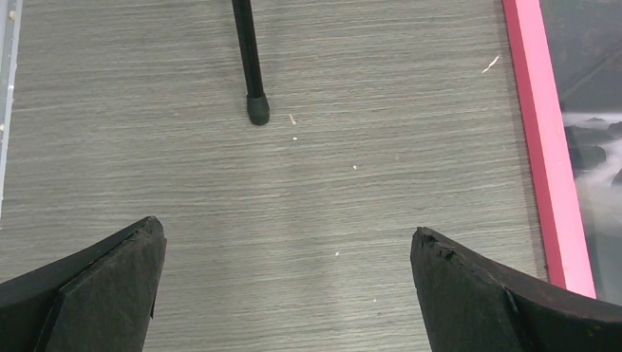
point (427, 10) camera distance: 388 mm
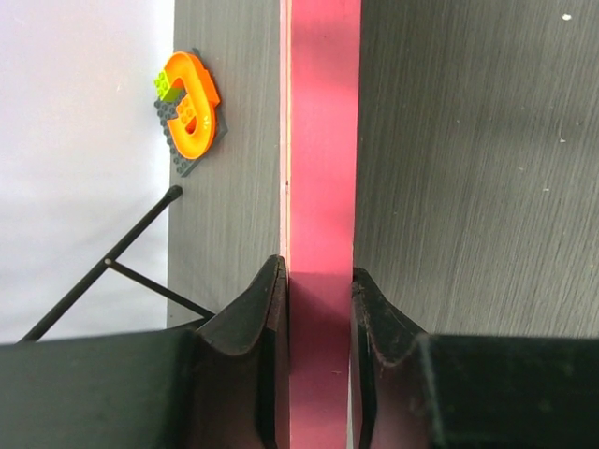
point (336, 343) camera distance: 121 mm
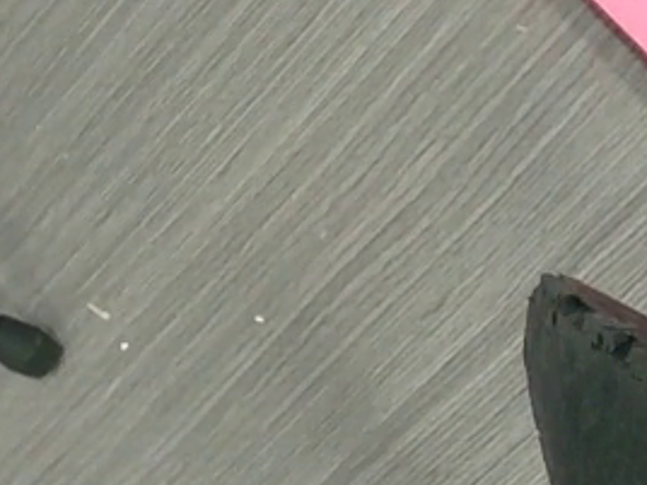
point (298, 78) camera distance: 363 mm
